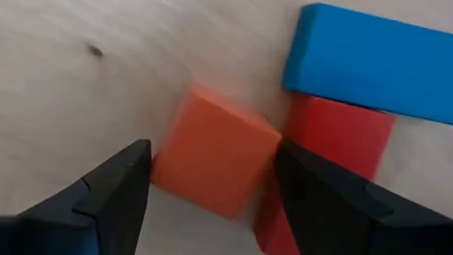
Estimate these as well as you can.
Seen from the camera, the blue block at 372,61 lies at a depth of 10.3 cm.
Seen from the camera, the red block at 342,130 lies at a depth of 10.7 cm.
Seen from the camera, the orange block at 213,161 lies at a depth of 9.3 cm.
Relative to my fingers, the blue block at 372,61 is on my right.
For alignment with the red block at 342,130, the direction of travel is right.
